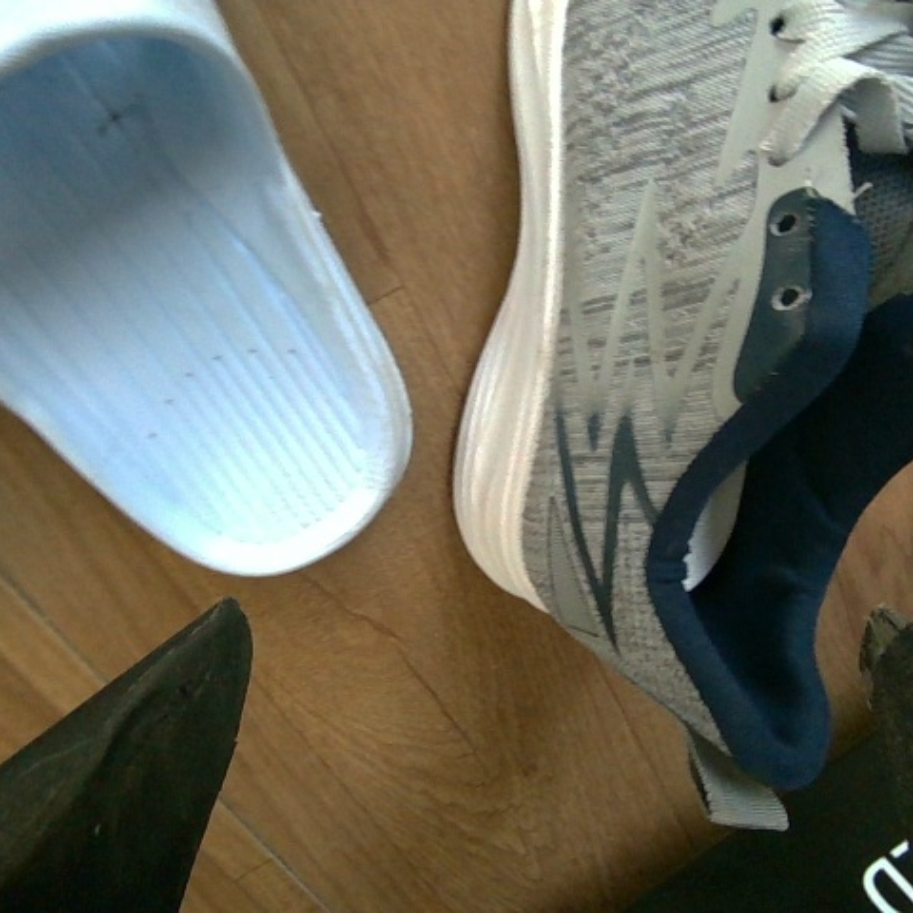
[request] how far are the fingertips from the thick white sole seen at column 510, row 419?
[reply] roughly 10.7 cm
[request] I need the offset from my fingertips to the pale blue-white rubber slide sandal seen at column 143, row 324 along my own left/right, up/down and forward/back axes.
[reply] left 9.1 cm, up 0.8 cm, forward 9.8 cm
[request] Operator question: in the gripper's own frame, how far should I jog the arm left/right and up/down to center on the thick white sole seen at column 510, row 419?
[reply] left 0.1 cm, down 2.2 cm
